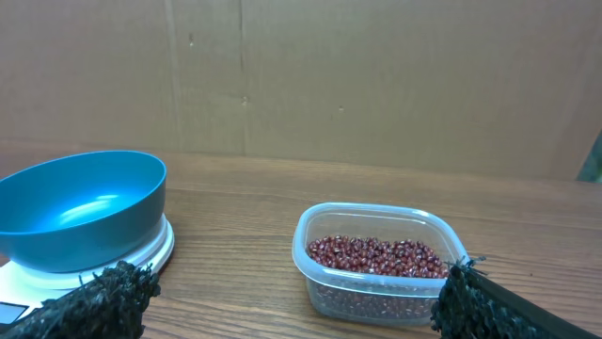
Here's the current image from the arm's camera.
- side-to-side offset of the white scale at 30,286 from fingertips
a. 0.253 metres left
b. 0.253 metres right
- a
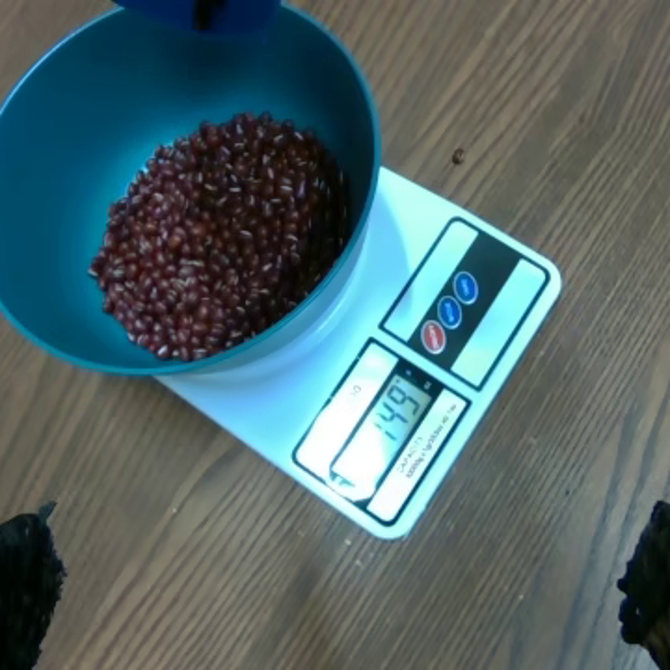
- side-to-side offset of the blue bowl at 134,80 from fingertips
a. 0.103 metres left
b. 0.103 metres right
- a
